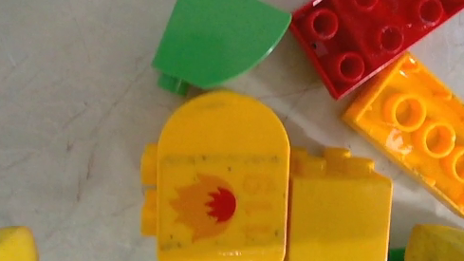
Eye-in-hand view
Is it false that the yellow lego seen at [407, 113] sits left of the photo's centre?
(A) yes
(B) no
-> (A)
Which side edge of the image is the yellow lego seen at [407, 113] not close to, left or right?
(A) left
(B) right
-> (A)
